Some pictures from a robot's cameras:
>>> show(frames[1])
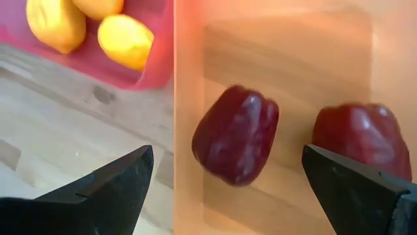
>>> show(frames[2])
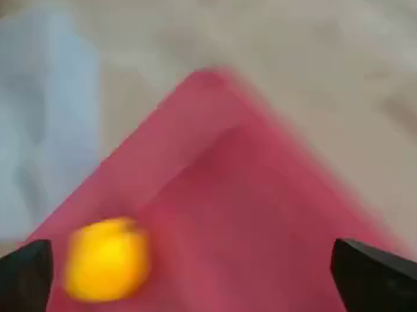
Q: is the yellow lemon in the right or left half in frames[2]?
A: left
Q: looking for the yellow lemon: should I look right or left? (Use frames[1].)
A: left
